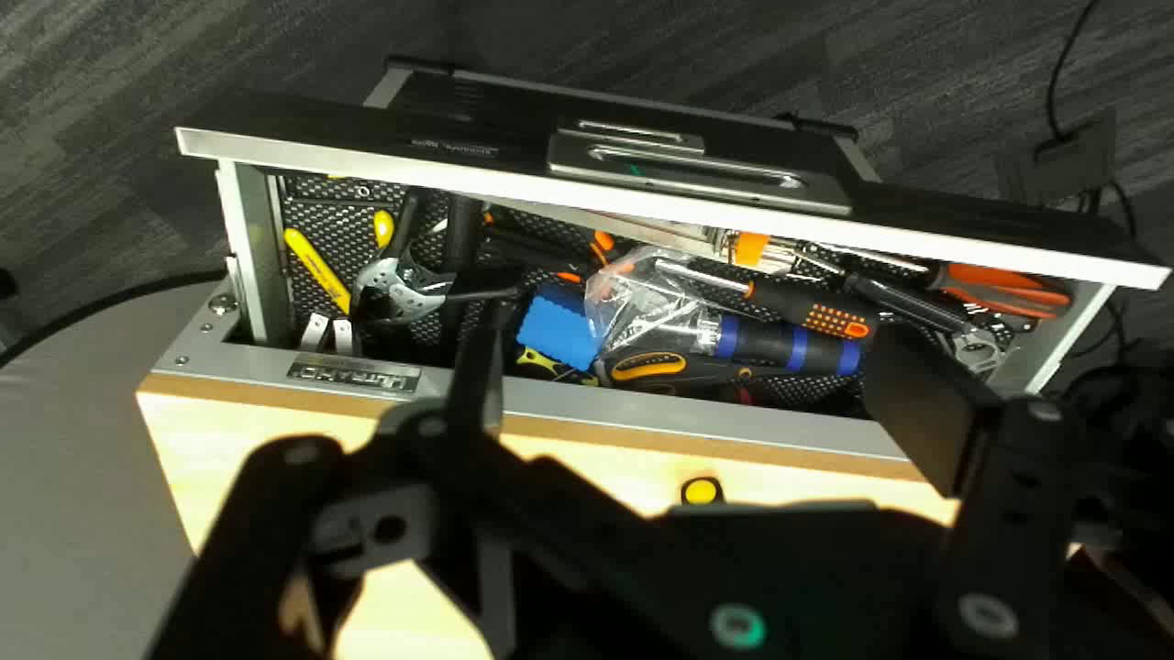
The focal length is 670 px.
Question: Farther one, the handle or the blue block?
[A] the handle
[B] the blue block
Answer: B

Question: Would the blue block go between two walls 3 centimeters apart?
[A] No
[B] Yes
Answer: A

